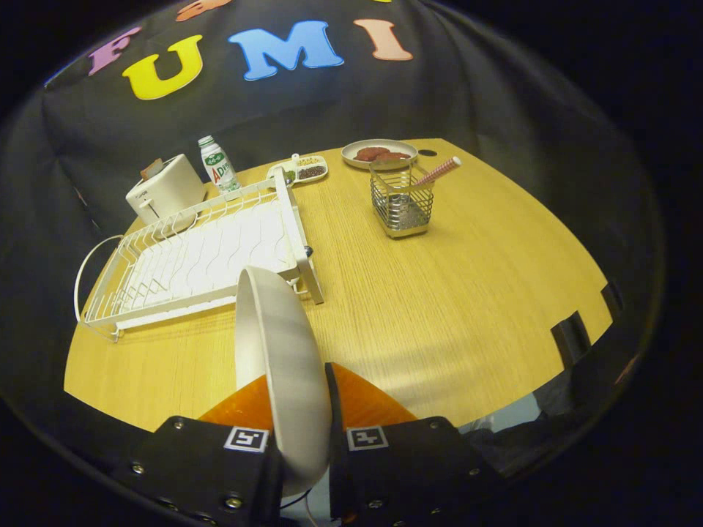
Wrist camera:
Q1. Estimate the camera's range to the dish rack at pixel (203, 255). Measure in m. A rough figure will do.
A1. 0.36

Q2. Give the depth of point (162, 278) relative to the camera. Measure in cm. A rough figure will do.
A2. 33

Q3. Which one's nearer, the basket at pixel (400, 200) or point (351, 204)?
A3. basket at pixel (400, 200)

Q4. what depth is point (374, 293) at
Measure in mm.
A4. 275

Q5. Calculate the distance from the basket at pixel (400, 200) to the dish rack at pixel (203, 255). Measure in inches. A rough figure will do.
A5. 13

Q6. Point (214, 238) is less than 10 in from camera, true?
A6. no

